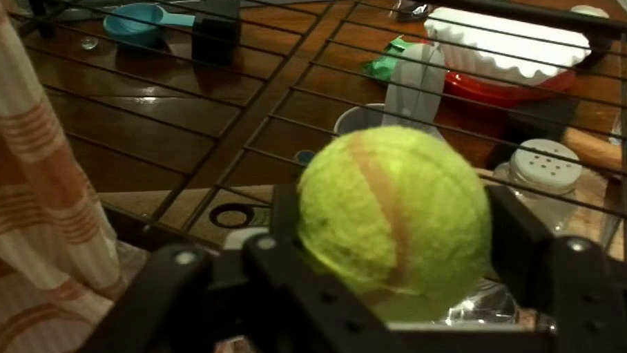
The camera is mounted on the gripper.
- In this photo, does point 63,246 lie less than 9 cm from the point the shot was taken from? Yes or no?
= No
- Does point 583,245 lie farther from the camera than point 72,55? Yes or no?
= No
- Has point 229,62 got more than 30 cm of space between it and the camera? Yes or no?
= Yes
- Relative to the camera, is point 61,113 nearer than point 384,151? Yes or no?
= No
